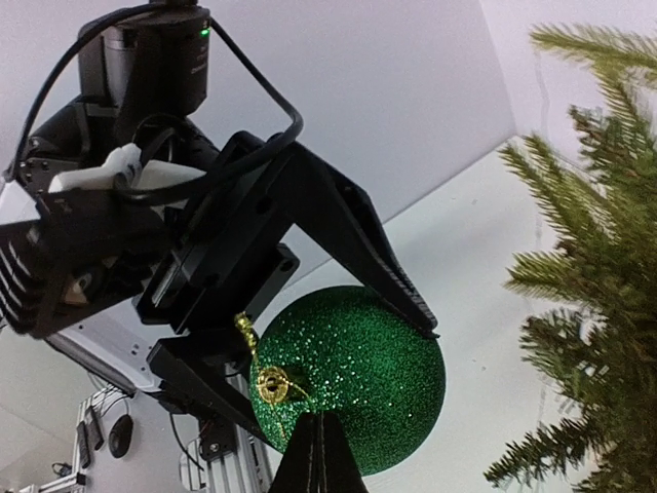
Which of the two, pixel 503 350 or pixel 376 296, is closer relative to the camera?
pixel 376 296

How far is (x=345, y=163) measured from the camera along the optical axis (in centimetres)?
59.8

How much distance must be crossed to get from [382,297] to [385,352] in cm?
1.9

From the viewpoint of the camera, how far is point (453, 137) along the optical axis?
2.059 feet

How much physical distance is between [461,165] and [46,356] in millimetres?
1548

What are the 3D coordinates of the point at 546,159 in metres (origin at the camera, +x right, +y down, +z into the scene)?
(0.132, -0.051, 0.174)

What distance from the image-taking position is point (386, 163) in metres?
0.619

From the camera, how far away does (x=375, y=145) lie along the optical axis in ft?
1.947

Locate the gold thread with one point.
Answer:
(245, 328)

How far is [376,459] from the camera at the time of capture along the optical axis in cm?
10.2

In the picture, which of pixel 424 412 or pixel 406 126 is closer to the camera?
pixel 424 412

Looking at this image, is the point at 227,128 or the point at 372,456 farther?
the point at 227,128

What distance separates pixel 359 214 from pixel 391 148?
0.492 m

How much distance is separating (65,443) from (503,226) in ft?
7.059

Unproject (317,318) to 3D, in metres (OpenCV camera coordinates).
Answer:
(-0.001, 0.023, 0.112)

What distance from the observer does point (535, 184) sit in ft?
0.558

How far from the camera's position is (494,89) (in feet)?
1.950

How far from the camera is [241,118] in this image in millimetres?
504
